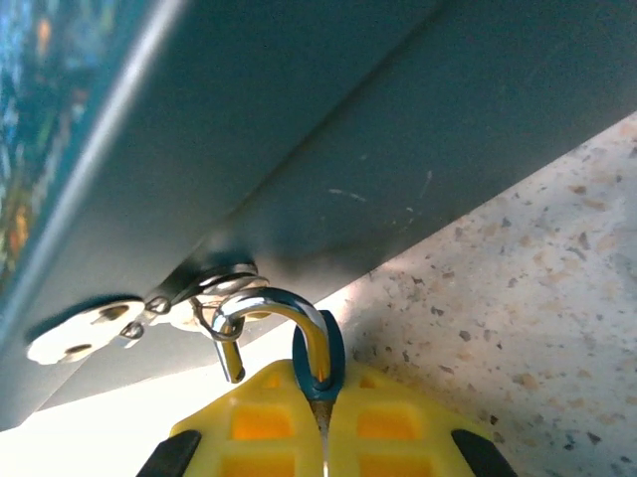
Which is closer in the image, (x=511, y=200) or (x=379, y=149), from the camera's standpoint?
(x=379, y=149)

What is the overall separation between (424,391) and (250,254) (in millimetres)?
54

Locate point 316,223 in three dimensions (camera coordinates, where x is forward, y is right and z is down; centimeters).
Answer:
(6.3, -0.1, -0.3)

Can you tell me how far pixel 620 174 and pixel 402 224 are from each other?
0.037 meters

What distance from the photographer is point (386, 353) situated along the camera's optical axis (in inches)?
3.80

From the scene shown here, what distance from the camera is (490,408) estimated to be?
0.080 m

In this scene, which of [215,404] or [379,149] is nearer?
[379,149]

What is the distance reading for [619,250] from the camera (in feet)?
0.216

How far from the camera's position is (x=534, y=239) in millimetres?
75

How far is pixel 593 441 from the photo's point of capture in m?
0.068

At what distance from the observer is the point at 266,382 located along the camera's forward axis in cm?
8.2

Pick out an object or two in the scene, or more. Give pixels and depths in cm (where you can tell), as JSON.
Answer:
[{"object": "hasp plate", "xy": [85, 337]}, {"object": "dark box wall", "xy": [348, 130]}, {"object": "padlock", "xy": [326, 358], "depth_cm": 7.8}, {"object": "silver shackle", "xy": [274, 298], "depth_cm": 6.8}]

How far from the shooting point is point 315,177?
0.052 meters

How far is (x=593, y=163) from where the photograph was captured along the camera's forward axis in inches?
2.69

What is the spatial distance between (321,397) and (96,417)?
0.218 metres

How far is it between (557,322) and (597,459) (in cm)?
2.4

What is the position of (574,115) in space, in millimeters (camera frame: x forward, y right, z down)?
(60, 40, -20)
